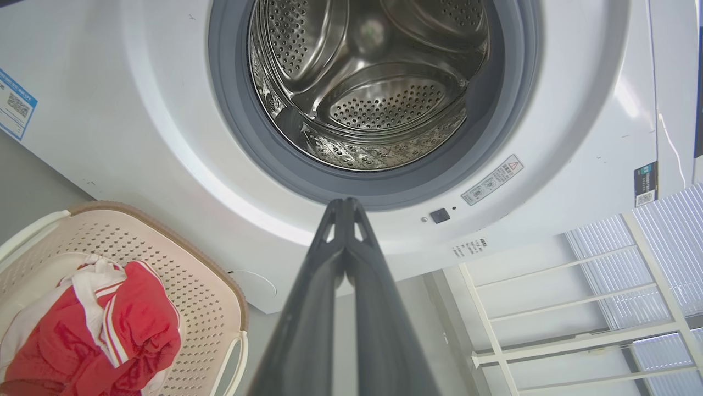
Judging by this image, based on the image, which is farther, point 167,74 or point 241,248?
point 241,248

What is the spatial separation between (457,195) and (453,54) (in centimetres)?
46.0

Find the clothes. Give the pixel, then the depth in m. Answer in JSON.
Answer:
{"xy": [99, 330], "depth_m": 0.326}

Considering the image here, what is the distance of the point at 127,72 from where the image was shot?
0.936 ft

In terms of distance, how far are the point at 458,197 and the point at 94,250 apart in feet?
1.799

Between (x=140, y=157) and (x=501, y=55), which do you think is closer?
(x=501, y=55)

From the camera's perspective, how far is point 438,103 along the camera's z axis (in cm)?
74.5

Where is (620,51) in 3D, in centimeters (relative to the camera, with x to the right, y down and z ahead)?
(24.2, -12.2, 22.6)

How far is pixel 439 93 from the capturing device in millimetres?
732

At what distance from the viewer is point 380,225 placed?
1.347ft

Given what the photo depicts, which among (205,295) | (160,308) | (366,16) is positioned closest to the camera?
(160,308)

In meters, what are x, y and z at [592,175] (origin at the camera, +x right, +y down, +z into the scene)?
(0.278, -0.014, 0.299)

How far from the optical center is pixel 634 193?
308mm

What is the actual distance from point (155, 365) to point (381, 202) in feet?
1.319

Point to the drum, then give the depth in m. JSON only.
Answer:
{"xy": [379, 93], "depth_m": 0.742}

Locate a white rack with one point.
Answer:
[576,319]

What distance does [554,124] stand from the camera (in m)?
0.285

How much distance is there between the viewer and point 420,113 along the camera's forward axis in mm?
768

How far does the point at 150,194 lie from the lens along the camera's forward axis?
0.400 meters

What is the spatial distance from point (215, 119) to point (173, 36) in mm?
96
